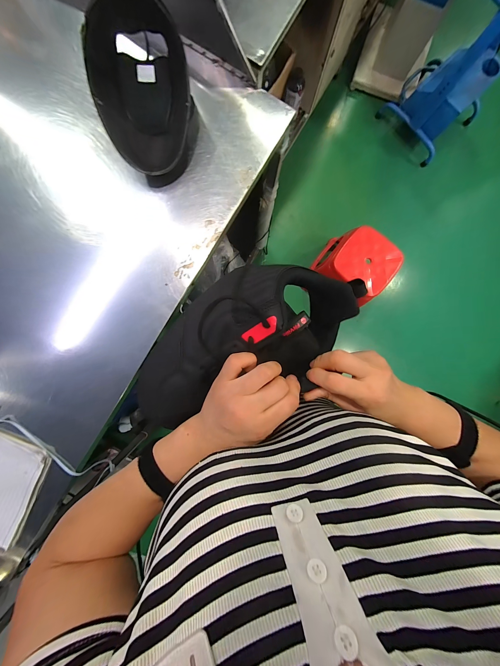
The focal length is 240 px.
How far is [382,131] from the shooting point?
1398 millimetres

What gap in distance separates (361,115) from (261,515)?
199.2 cm

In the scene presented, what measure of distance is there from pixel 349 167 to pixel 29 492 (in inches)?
76.00

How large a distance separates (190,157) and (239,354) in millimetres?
513

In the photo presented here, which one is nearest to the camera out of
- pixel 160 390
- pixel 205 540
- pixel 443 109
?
pixel 205 540

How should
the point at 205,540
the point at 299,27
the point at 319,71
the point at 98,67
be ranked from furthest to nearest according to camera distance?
1. the point at 319,71
2. the point at 299,27
3. the point at 98,67
4. the point at 205,540

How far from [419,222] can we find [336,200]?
0.828 metres

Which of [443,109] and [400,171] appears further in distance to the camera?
[400,171]

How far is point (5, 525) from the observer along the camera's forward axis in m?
0.486

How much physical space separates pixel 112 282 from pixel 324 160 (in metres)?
1.643

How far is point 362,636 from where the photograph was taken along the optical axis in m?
0.125

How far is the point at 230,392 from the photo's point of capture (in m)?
0.227

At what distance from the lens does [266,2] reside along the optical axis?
54.5cm

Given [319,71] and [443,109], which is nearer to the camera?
[319,71]

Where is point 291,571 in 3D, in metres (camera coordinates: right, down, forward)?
(0.025, 0.145, 0.145)

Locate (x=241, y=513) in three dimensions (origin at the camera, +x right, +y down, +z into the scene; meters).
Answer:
(-0.006, 0.130, 0.171)

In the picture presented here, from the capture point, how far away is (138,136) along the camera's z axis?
1.615ft

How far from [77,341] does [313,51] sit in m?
2.024

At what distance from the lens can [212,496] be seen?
7.34 inches

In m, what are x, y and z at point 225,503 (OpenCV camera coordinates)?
(-0.019, 0.128, 0.180)

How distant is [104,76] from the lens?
1.475ft

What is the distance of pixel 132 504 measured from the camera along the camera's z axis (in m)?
0.253

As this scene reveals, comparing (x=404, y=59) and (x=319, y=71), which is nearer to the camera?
(x=319, y=71)
